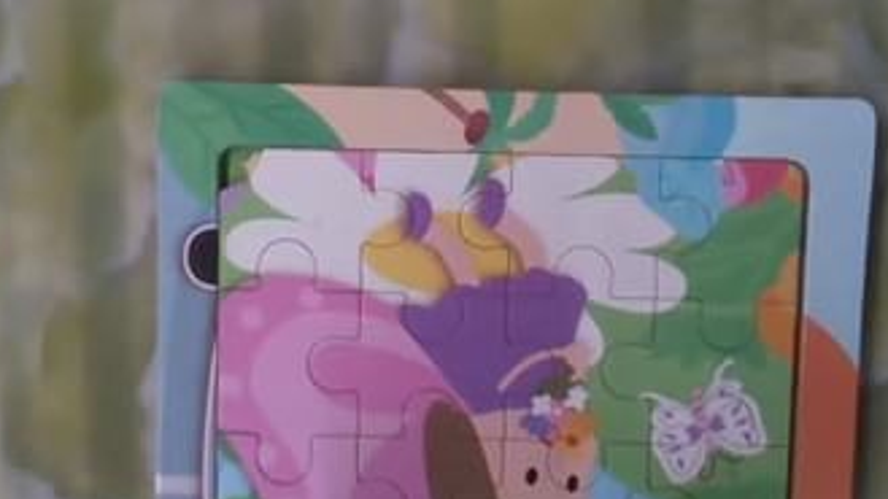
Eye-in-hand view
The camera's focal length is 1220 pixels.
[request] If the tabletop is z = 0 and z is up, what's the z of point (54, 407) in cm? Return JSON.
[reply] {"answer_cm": 0.0}
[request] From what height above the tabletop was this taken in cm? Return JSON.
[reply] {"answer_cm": 26.2}
